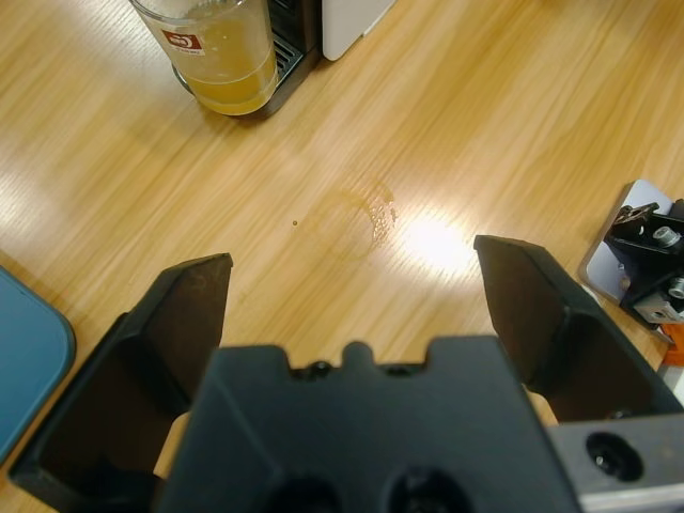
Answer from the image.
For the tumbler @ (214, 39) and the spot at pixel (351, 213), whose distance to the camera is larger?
The spot at pixel (351, 213).
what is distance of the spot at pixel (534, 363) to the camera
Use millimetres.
84 millimetres.
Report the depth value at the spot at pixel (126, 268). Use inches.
9.5 inches.
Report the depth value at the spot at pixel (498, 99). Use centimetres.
28.2 centimetres.
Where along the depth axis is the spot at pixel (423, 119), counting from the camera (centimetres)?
27.4 centimetres.
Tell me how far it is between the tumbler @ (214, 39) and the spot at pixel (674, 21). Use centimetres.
47.2 centimetres.
